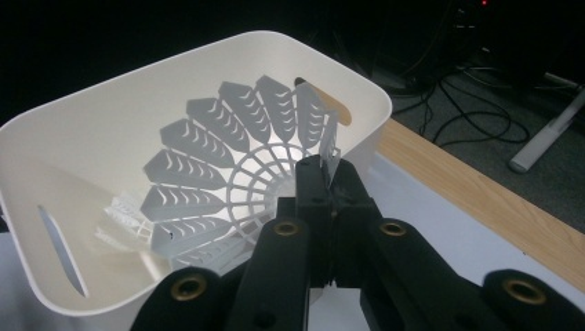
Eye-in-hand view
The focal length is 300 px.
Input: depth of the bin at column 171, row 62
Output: 27.2 centimeters
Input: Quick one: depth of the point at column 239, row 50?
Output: 31.0 centimeters
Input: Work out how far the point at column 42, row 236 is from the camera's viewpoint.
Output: 18.0 centimeters
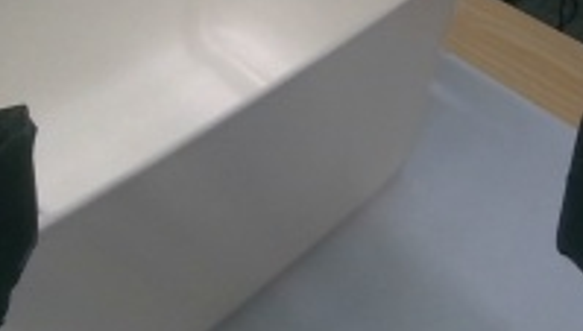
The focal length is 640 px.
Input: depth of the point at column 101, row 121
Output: 36.3 centimeters
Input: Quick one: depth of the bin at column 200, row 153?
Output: 17.9 centimeters
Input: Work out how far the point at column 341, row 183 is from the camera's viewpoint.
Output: 28.0 centimeters
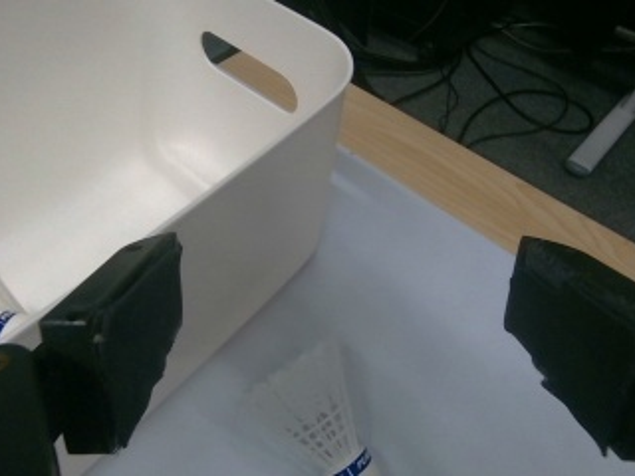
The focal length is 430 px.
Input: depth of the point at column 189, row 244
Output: 15.1 centimeters
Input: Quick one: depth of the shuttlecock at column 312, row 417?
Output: 20.3 centimeters
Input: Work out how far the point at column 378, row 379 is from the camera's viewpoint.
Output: 25.8 centimeters
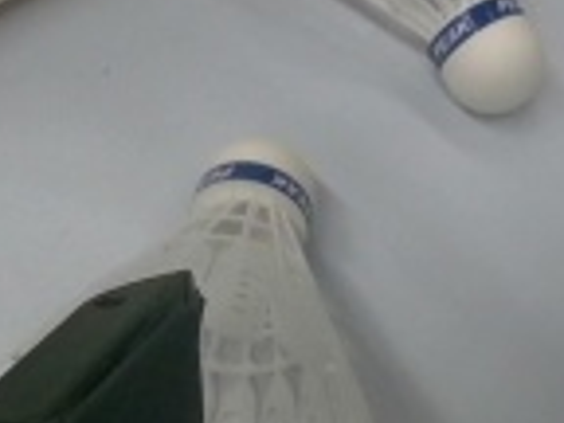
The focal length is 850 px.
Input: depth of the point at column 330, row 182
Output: 21.0 centimeters
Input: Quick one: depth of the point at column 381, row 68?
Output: 22.8 centimeters
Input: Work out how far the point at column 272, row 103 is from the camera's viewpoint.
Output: 22.4 centimeters
